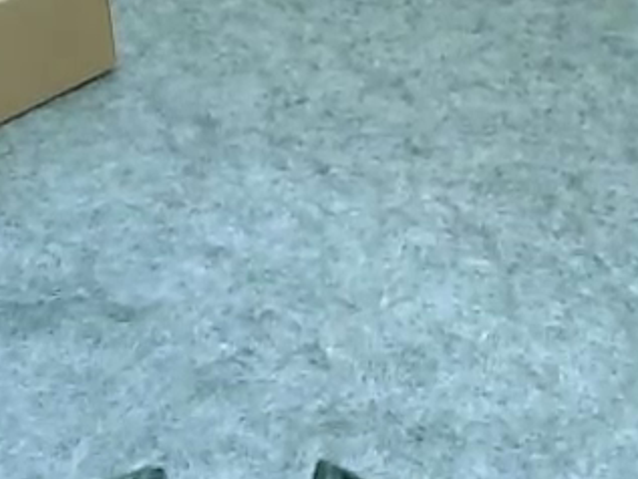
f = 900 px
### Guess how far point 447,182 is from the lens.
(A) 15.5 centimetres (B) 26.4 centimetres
B

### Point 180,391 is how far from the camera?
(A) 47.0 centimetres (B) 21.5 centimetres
B

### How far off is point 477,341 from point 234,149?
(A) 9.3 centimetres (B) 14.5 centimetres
A

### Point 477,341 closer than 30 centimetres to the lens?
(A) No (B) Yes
B

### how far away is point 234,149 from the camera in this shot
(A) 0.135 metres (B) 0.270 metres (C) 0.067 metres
B

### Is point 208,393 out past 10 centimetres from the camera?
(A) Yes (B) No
A

